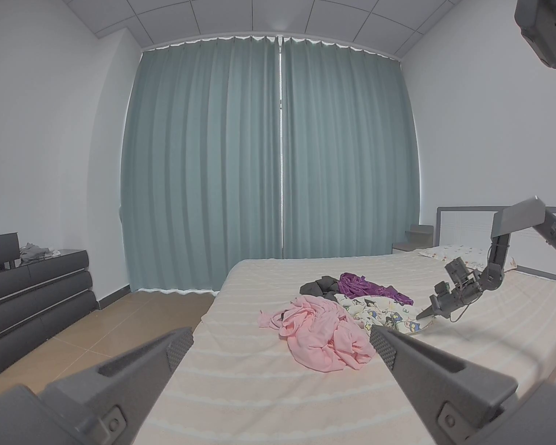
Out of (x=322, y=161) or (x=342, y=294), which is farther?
(x=322, y=161)

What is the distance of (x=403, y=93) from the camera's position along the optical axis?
1.836 metres

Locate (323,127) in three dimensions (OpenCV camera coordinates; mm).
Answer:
(460, -969, 1777)

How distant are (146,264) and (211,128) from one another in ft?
5.050

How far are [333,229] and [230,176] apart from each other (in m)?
1.118

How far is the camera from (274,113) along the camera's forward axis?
1.729m

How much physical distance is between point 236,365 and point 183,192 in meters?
1.690

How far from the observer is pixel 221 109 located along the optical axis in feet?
5.563

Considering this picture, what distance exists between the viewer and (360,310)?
1.640 feet

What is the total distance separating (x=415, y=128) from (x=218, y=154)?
2290 millimetres

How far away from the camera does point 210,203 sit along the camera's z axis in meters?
1.731

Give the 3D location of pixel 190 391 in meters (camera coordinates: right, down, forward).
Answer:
(-0.183, 0.344, 0.276)

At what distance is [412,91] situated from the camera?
176.9cm

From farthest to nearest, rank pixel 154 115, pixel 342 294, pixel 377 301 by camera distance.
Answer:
pixel 154 115 → pixel 342 294 → pixel 377 301

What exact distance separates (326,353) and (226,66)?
2483 millimetres

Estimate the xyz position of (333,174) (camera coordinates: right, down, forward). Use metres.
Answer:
(0.540, -0.480, 1.799)

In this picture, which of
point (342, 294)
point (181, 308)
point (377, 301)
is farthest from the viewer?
point (181, 308)

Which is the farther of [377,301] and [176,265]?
[176,265]

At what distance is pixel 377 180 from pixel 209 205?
5.686ft

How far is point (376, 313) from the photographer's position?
49.5cm

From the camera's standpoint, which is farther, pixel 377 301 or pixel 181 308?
pixel 181 308

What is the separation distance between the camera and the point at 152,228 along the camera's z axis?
66.76 inches

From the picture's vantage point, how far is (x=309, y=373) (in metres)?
0.344
